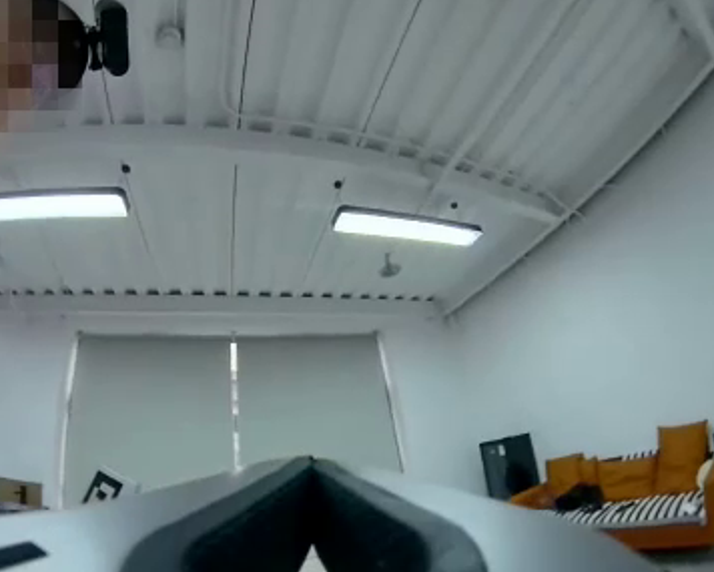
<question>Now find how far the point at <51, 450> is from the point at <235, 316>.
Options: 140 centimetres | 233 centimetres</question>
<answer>233 centimetres</answer>
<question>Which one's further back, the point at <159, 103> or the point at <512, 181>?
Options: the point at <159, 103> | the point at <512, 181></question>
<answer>the point at <512, 181></answer>
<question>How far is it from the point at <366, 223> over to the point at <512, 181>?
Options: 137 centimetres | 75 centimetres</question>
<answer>137 centimetres</answer>
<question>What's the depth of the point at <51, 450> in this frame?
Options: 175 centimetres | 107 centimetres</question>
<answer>175 centimetres</answer>
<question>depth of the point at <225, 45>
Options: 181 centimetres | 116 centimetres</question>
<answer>116 centimetres</answer>
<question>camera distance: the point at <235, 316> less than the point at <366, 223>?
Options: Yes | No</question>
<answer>No</answer>
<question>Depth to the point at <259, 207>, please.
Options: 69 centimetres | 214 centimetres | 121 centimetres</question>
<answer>214 centimetres</answer>
